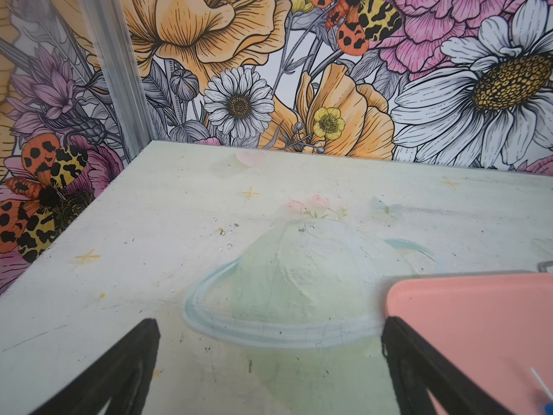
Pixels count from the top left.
Operator: How far back from the lens is the point at 256,195? (Unit: millimeters)
Robot: Roughly 334 mm.
Operator: Between the point at 224,86 and the point at 125,90, what's the distance? (Unit: millimeters)
Robot: Roughly 163 mm.
Operator: Which is nearer to us in this shot, the point at 11,21 or the point at 125,90?
Robot: The point at 11,21.
Operator: Which is nearer in depth, the point at 286,226 or the point at 478,28?
Robot: The point at 286,226.
Operator: Estimate the distance that separates the point at 256,195 and the point at 432,172. (Unit: millimeters)
Robot: Roughly 318 mm.
Operator: Estimate the distance that separates the point at 478,28 and the point at 11,21. (Unit: millimeters)
Robot: Roughly 580 mm.
